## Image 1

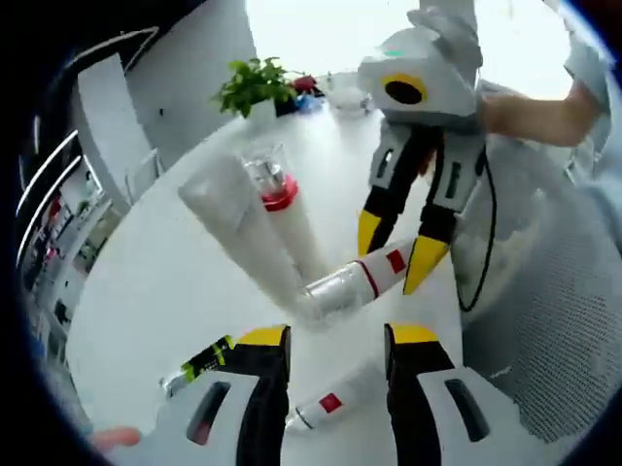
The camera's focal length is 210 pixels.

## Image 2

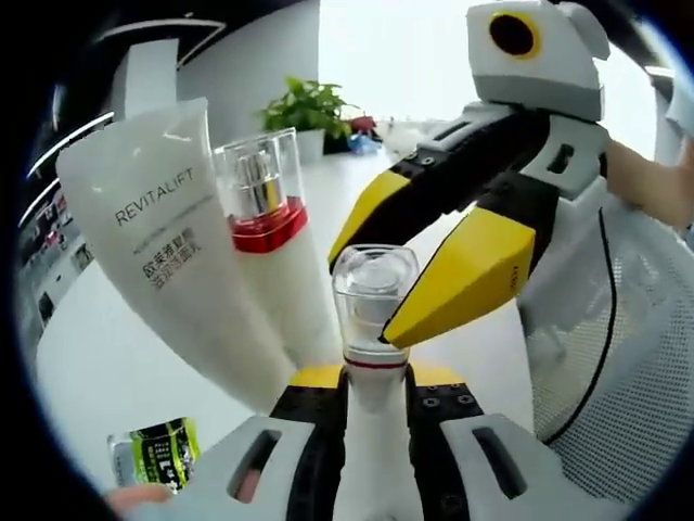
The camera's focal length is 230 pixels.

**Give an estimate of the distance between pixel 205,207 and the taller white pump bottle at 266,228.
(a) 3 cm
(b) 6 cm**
(a) 3 cm

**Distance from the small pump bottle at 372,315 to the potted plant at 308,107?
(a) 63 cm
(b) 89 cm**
(b) 89 cm

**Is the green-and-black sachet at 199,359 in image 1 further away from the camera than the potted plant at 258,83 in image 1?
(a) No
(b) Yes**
(a) No

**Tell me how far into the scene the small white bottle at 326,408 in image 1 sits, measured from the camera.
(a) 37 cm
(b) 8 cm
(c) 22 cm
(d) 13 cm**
(d) 13 cm

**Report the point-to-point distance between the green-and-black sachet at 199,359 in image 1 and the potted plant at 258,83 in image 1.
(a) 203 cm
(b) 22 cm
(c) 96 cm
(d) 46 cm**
(c) 96 cm

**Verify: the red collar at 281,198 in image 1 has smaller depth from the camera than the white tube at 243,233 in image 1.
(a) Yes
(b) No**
(b) No

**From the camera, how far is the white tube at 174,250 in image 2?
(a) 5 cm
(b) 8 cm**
(a) 5 cm

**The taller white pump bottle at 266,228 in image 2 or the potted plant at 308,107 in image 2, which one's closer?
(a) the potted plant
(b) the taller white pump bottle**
(b) the taller white pump bottle

